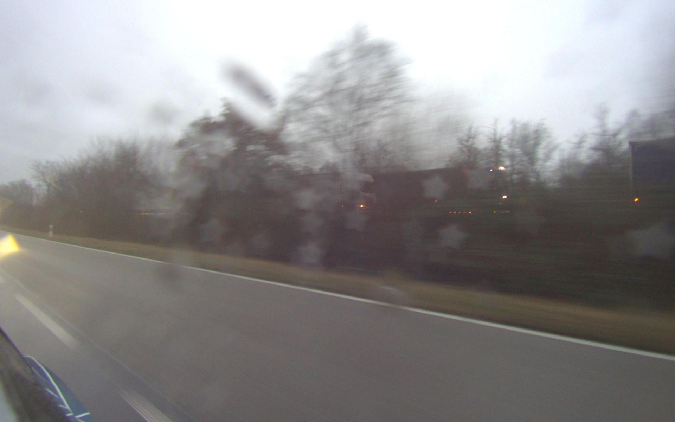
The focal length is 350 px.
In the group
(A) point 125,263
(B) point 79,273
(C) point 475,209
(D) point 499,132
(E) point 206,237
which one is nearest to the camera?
(C) point 475,209

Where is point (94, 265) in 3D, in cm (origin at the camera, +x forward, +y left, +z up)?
(1106, 751, -170)

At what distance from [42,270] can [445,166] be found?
12.6 meters

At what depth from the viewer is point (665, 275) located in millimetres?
6522

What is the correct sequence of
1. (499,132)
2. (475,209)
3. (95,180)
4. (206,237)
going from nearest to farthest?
1. (475,209)
2. (499,132)
3. (206,237)
4. (95,180)

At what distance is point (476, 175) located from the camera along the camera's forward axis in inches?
403

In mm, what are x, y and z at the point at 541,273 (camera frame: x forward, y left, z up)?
(6864, -4093, -1217)

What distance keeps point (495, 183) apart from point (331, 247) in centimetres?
591

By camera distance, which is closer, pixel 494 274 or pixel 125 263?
pixel 494 274

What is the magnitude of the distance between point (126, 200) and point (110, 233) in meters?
2.82

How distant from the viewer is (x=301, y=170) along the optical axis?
1787 centimetres

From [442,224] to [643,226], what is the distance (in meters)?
4.19

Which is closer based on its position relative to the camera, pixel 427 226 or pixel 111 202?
pixel 427 226

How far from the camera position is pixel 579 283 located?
746 cm

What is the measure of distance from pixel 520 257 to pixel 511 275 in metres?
0.45

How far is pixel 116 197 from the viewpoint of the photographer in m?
29.1

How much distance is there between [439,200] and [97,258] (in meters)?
12.3

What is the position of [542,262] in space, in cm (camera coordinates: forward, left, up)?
(766, -460, -111)

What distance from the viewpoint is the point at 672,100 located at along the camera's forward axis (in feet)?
29.1

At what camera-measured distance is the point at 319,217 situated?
15.0 meters

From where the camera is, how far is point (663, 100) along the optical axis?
9.38m

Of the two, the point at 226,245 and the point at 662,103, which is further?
the point at 226,245

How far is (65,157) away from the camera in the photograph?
4005cm
